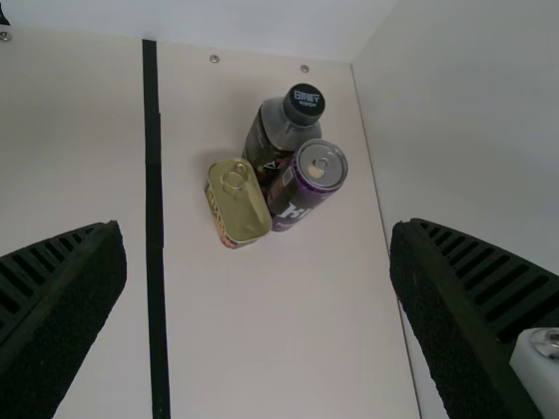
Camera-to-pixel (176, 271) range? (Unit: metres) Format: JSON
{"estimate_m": 0.454}
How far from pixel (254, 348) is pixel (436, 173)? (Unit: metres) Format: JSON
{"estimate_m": 0.299}
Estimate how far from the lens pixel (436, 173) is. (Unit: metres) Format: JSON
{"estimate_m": 0.467}
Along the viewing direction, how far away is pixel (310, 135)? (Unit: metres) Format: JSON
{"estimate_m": 0.414}
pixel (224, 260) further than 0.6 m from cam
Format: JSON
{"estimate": false}
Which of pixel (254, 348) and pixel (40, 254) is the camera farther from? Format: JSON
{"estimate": "pixel (254, 348)"}
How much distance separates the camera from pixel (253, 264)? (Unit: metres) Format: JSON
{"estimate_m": 0.485}
